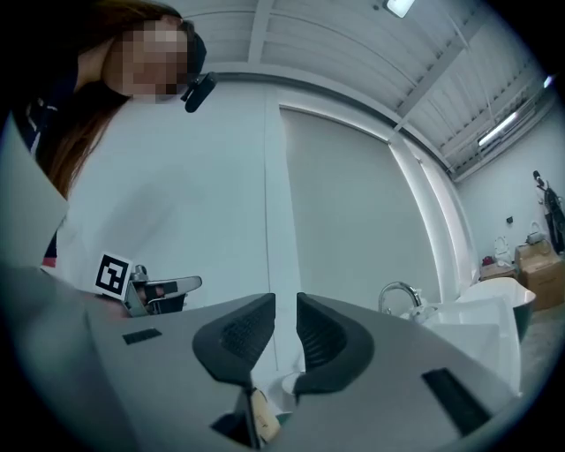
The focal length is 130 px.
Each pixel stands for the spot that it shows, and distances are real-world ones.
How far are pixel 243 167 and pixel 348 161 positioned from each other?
91.5cm

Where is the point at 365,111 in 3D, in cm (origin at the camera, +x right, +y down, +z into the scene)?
(106.8, -148.1, 125.2)

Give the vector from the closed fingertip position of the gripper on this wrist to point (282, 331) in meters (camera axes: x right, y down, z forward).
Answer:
(0.004, 0.262, 0.227)

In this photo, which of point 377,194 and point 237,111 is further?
point 377,194

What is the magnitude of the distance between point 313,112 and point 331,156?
0.65m

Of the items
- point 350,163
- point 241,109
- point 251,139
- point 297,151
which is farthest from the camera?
point 350,163

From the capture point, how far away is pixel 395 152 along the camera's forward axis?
141.1cm

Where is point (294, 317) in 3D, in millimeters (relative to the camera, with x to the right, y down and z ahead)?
(32, 278, 356)

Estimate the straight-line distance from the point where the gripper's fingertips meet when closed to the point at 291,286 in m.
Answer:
0.31

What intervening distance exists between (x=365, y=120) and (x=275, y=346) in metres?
2.10

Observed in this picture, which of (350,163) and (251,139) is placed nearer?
(251,139)

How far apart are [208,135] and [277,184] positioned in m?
0.43

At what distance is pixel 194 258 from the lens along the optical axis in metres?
0.35

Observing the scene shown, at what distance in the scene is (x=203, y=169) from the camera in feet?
1.48

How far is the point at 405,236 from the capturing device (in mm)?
899

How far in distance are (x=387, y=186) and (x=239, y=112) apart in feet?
4.40

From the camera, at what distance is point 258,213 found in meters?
0.44

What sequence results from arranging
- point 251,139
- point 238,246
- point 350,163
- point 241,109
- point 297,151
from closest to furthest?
point 238,246, point 251,139, point 241,109, point 297,151, point 350,163

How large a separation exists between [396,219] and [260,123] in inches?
48.70

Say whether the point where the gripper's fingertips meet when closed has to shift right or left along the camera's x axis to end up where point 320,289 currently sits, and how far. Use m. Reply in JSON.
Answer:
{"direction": "right", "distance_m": 0.180}

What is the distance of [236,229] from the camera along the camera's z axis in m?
0.41

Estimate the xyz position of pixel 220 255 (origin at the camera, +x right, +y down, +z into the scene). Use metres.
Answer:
(-0.189, 0.090, 0.369)

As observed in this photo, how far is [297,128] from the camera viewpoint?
0.98 m

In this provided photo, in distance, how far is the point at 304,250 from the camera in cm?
62.4

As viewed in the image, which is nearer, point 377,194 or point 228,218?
point 228,218

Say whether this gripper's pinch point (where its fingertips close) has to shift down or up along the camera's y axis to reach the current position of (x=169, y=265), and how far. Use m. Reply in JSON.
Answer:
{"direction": "down", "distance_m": 0.066}

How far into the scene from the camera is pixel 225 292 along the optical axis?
33.8 cm
